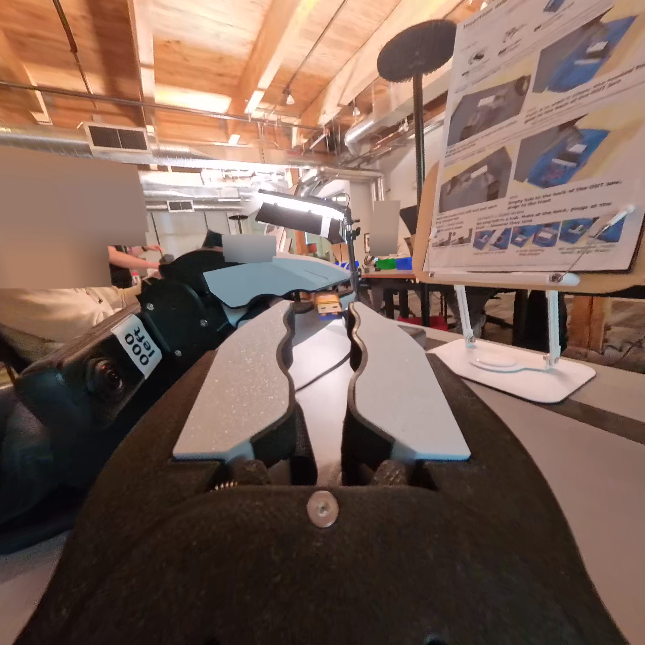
nearer to lens (the spot at pixel (185, 39) / the spot at pixel (410, 455)): the spot at pixel (410, 455)
which farther the spot at pixel (17, 314) vs the spot at pixel (265, 451): the spot at pixel (17, 314)
camera depth of the spot at pixel (439, 13): 2.6 m
the spot at pixel (516, 331) or the spot at pixel (242, 25) farther away: the spot at pixel (242, 25)
the spot at pixel (17, 314) / the spot at pixel (439, 13) distance: 4.0 m
the spot at pixel (265, 451) → the spot at pixel (242, 25) length: 4.4 m
direct distance the spot at pixel (185, 39)–the spot at pixel (410, 455): 4.6 m
